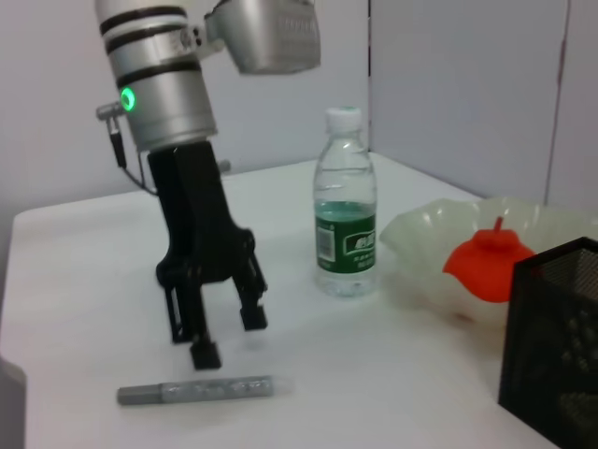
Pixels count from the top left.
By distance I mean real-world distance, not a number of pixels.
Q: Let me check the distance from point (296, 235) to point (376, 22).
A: 43.8 centimeters
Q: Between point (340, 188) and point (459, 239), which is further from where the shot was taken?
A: point (459, 239)
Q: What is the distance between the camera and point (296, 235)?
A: 70.4 centimeters
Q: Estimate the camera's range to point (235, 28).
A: 34.2 centimeters
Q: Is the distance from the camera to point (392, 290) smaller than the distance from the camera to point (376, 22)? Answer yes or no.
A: yes
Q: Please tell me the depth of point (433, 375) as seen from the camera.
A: 43.5 centimeters
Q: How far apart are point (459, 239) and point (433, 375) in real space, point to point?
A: 21.1 centimeters
